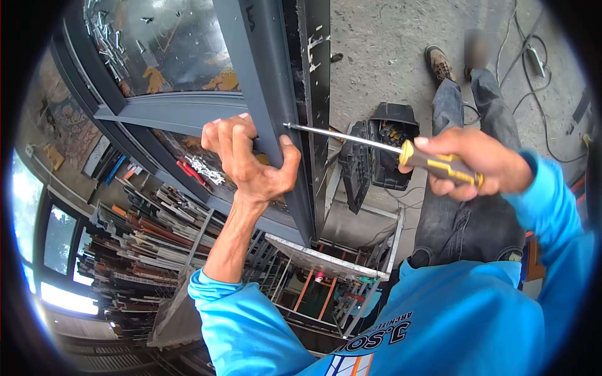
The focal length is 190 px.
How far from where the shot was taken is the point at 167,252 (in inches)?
58.35

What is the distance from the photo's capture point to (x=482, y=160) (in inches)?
5.09

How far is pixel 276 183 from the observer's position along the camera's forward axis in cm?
20.5

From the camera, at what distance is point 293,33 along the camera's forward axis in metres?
0.117

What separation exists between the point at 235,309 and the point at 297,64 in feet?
1.059

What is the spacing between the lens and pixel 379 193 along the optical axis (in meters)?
1.679

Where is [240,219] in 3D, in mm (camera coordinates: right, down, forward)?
(-91, 47, 248)

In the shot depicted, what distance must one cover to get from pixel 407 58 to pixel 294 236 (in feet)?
3.007

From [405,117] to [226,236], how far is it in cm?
88.9

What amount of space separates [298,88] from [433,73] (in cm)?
86.6

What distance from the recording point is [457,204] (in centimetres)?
34.4

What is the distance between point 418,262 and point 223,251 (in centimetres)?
39.1

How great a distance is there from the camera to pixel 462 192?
153 millimetres

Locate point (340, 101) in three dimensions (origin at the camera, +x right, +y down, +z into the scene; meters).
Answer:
(0.195, -0.486, 1.041)

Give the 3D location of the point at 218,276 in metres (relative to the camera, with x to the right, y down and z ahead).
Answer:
(-0.144, 0.147, 0.261)

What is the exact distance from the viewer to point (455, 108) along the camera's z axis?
1.628ft

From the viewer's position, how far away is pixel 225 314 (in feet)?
0.732

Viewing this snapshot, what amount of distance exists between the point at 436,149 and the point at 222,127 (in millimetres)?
210
